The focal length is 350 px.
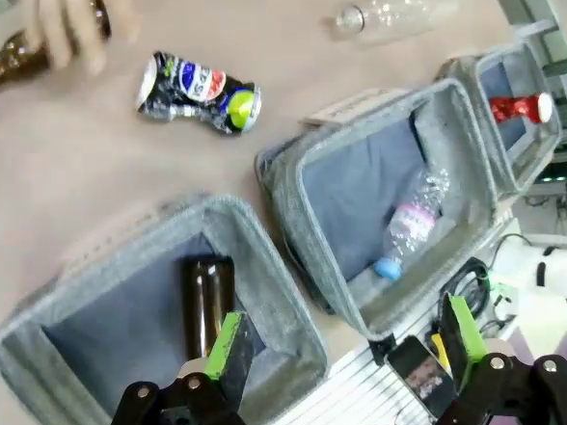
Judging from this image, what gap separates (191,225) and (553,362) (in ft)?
1.080

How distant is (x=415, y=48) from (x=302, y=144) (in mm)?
316

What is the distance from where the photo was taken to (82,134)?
0.321 metres

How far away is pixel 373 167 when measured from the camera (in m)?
0.456

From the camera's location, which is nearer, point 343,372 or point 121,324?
point 121,324

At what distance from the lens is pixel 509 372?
0.264 feet

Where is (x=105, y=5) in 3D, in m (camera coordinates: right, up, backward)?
(-0.180, 0.211, -0.279)

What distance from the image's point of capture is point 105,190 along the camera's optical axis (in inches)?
13.09

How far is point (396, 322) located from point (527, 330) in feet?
2.306

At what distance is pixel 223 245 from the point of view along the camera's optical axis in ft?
1.207

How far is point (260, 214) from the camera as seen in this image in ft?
1.310

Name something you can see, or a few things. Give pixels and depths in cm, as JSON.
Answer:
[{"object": "crushed can", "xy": [196, 91], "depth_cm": 33.1}]

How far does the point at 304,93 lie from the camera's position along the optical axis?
421 mm

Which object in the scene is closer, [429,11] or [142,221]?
[142,221]

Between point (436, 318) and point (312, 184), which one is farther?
point (436, 318)

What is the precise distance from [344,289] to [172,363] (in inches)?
8.10

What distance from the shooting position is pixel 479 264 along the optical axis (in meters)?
0.705

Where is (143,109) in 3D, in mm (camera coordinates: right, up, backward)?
(-137, 101, -314)
